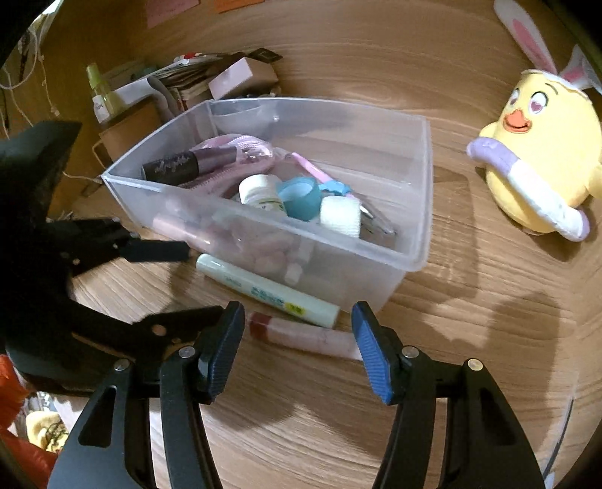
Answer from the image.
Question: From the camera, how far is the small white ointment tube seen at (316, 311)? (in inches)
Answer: 5.2

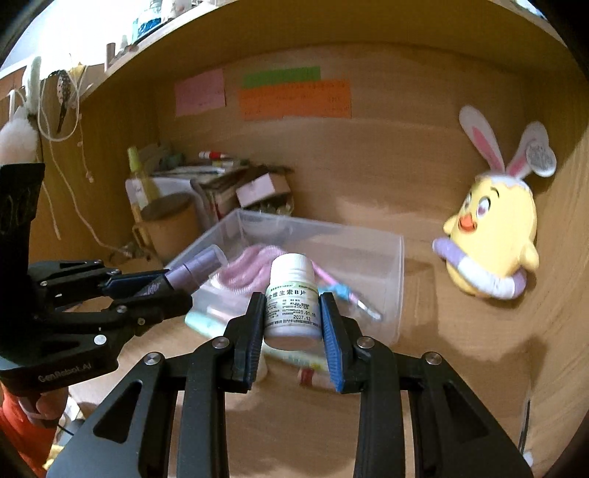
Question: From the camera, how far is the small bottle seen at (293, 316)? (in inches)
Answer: 4.0

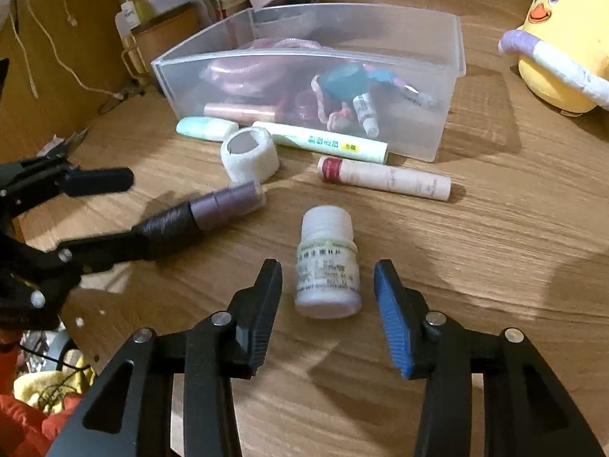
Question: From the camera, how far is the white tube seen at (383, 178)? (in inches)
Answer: 6.4

